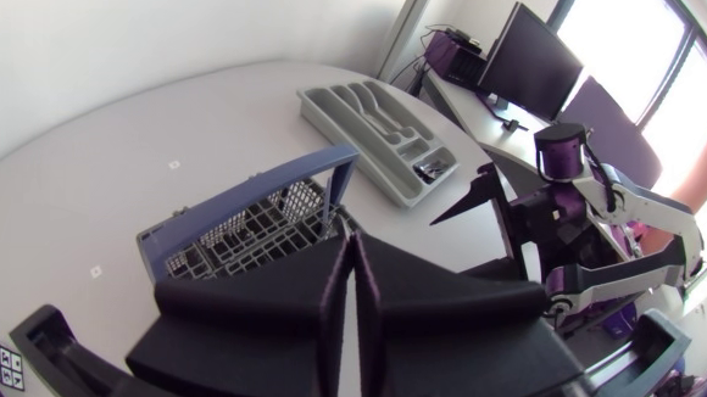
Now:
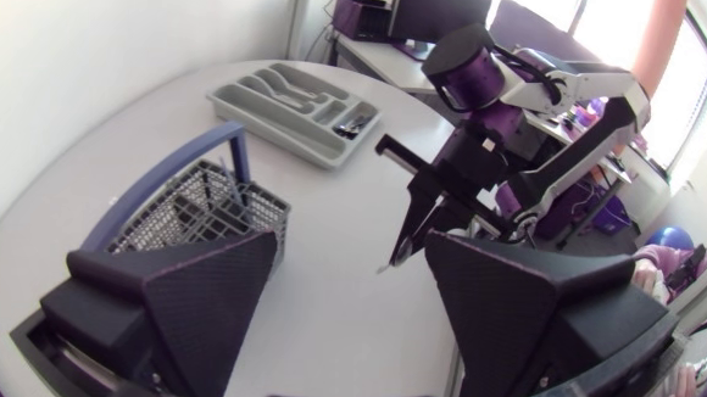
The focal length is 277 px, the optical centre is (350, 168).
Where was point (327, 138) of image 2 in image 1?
[406, 174]
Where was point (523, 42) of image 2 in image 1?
[595, 127]
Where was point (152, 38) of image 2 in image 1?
[255, 15]
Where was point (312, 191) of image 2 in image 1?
[380, 224]
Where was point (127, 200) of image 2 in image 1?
[229, 200]
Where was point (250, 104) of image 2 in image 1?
[339, 115]
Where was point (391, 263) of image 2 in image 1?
hidden
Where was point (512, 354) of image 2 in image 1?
on the gripper
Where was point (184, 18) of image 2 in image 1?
[291, 7]
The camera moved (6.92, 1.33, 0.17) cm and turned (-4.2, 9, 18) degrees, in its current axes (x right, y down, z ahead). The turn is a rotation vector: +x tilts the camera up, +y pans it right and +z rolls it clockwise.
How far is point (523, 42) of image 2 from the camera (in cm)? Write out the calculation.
In image 1: (595, 127)
Lens distortion: too large to triangulate
Estimated depth ≈ 136.2 cm
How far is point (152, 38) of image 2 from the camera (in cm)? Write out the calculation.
In image 1: (255, 15)
Lens distortion: too large to triangulate
Estimated depth ≈ 55.8 cm
